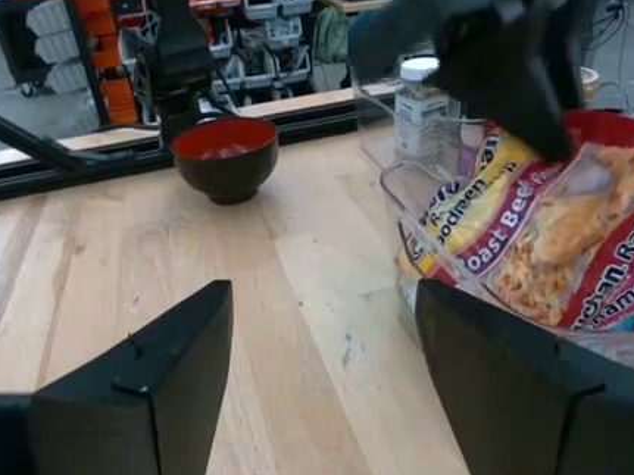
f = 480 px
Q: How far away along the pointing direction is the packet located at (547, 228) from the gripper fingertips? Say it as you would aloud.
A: Ninety-eight millimetres
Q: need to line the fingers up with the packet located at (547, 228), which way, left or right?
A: Right
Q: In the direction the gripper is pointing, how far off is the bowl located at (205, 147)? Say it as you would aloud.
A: Four hundred thirty-five millimetres
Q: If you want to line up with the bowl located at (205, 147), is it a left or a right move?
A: Left
